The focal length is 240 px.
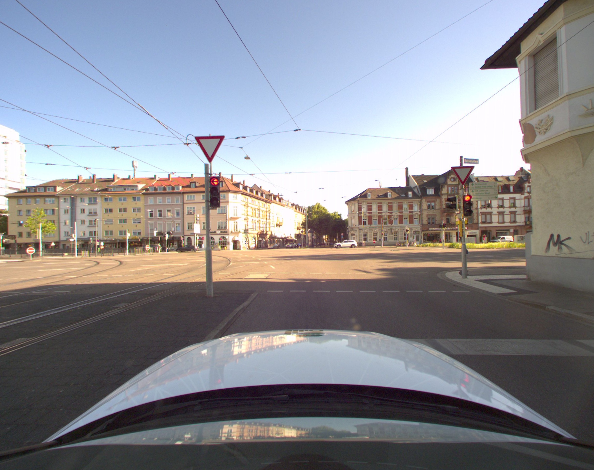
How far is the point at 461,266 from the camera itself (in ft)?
40.7

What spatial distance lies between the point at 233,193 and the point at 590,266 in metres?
58.9

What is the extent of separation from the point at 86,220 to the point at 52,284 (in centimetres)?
6660

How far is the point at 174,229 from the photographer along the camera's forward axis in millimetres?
58766

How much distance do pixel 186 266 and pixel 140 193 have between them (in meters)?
55.1

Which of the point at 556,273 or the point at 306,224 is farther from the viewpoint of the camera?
the point at 306,224

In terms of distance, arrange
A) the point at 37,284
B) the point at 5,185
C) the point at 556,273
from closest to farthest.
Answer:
the point at 556,273
the point at 37,284
the point at 5,185

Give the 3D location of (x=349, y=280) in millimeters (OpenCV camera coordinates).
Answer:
(1940, 1666, 8673)

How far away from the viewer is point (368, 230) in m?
57.1

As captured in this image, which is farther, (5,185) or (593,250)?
(5,185)

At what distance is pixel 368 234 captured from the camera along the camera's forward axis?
2250 inches

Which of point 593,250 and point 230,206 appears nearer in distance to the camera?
point 593,250

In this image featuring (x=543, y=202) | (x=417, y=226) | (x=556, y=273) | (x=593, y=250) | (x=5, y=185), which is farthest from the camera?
(x=5, y=185)

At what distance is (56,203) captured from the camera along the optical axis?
5999cm

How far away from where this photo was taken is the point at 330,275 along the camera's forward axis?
32.6 ft

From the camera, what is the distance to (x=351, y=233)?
58903 mm

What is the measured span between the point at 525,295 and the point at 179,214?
63.7 m

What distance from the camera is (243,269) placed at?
12338 millimetres

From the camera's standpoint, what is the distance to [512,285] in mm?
7070

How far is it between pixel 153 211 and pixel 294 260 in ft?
180

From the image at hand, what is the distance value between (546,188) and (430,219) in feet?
185

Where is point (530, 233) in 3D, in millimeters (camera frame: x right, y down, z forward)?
(7506, -29, 7455)

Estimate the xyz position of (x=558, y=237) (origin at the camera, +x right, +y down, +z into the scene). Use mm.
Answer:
(7441, 64, 6587)
